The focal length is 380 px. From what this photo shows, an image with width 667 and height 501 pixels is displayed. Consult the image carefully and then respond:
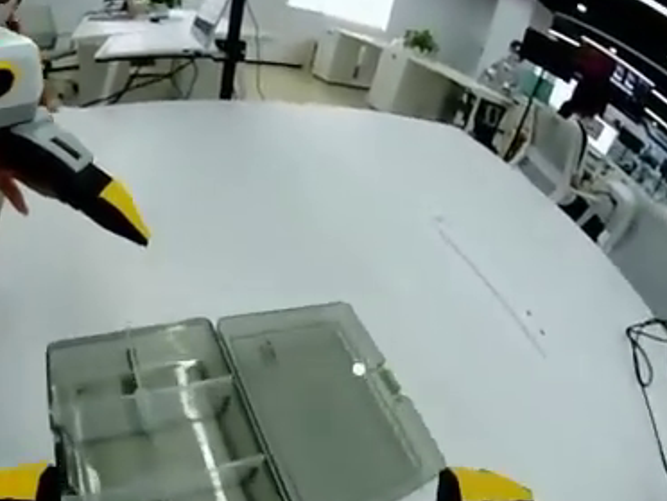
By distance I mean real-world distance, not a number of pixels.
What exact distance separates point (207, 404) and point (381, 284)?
23.0 centimetres

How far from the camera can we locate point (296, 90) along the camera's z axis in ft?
12.387

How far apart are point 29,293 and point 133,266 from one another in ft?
0.339

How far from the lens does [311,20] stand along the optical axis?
426.3cm

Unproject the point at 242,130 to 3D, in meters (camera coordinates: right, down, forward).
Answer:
(-0.151, -0.216, 0.635)

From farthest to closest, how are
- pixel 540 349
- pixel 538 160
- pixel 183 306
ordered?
1. pixel 538 160
2. pixel 540 349
3. pixel 183 306

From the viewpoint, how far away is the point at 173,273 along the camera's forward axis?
32.3 cm

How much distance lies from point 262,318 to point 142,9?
323.7cm

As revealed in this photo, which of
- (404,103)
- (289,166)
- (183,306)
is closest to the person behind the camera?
(183,306)

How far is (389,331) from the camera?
0.350 metres

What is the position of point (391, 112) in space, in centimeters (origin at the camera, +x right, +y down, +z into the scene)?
(63.4, -139.3, 365.0)

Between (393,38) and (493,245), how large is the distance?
16.828 ft

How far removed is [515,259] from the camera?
0.559 m

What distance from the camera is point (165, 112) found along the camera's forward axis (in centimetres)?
63.8

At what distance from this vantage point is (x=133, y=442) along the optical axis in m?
0.194

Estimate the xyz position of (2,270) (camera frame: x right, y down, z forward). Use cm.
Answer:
(-30.9, 0.8, 25.9)

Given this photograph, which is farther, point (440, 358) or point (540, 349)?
point (540, 349)

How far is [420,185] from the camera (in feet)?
2.131

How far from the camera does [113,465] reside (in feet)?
0.582

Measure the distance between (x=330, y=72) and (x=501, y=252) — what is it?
14.453 feet

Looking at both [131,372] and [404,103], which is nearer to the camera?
[131,372]

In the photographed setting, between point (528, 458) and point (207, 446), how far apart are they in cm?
28.3
